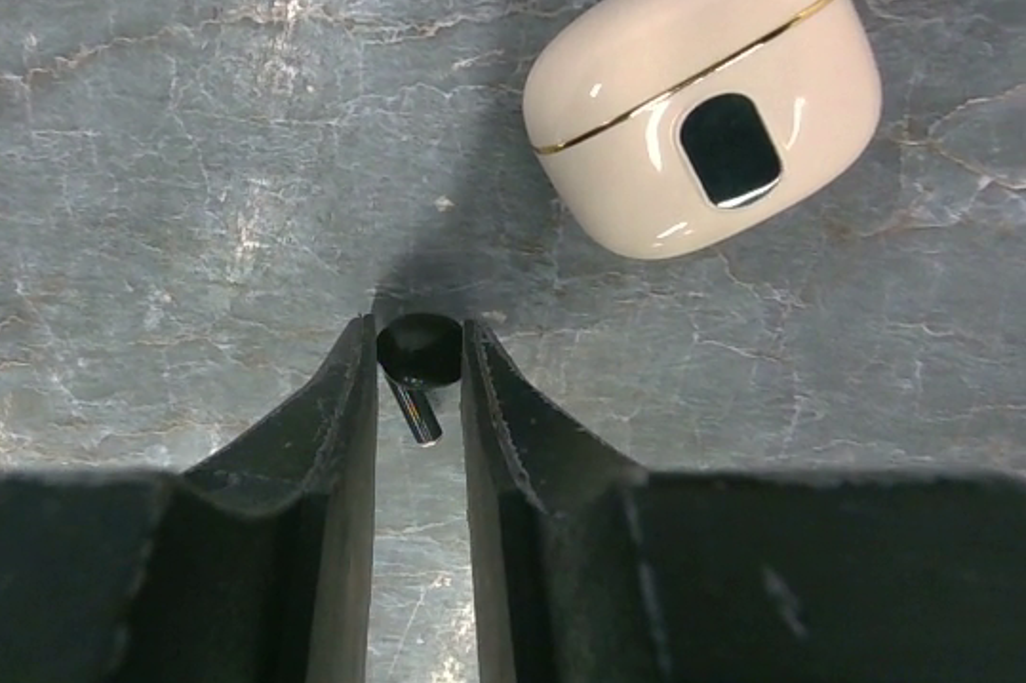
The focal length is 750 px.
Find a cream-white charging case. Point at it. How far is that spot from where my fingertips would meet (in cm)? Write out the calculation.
Where the fingertips would meet: pixel (422, 341), depth ≈ 14.9 cm
Cream-white charging case: pixel (695, 103), depth ≈ 11.2 cm
Ahead = object depth − fingertip depth = 11.2 − 14.9 = -3.7 cm
Right of the fingertips ≈ 4.2 cm
Down from the fingertips ≈ -4.1 cm
Total distance = √(ahead² + right² + down²) = √((-3.7)² + 4.2² + (-4.1)²) = 6.9 cm
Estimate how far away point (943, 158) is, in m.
0.135
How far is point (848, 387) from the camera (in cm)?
15.2
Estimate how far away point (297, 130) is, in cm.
14.4
